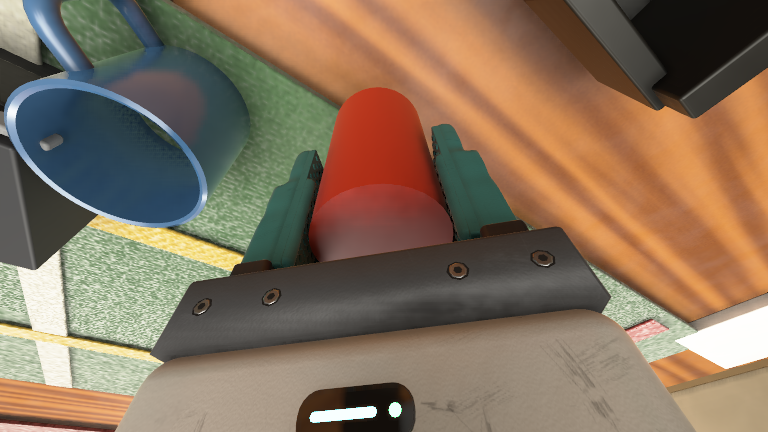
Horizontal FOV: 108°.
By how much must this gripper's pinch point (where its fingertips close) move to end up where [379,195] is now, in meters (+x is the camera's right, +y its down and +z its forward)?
(0.002, 0.022, -0.055)

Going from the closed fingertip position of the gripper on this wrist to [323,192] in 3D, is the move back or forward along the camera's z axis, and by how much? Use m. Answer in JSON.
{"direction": "back", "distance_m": 0.045}

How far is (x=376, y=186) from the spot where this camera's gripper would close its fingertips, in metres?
0.06

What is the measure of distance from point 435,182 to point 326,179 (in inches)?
1.69

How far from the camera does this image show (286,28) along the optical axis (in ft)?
0.65

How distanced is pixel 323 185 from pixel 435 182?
0.04 m

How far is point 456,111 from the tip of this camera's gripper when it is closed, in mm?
125

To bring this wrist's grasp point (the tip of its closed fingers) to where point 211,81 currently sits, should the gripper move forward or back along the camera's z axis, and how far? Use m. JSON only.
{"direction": "forward", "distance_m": 0.032}

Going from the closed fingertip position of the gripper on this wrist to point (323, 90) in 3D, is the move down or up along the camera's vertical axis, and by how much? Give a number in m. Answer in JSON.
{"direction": "up", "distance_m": 0.071}

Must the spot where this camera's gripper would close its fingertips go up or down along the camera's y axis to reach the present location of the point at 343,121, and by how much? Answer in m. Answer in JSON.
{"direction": "up", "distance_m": 0.020}

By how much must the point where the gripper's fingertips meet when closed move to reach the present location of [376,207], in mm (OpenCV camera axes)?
(1, 26, -52)

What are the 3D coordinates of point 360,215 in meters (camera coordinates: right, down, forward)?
(-0.008, 0.000, 0.101)

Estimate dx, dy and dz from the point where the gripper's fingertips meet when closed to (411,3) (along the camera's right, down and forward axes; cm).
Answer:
(2.2, -11.4, 4.0)

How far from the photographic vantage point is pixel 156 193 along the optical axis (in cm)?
19.9

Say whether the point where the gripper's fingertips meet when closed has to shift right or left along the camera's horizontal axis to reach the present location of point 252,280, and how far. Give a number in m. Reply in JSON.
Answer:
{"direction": "left", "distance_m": 0.030}

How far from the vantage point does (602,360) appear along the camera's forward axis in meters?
0.04

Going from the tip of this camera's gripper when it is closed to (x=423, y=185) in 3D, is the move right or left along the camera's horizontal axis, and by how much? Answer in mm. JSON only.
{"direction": "right", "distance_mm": 17}

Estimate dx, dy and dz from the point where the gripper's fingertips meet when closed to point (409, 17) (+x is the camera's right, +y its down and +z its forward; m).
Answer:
(0.021, -0.108, 0.045)

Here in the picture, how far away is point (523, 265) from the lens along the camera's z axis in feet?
0.20

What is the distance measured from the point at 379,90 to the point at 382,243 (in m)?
0.10
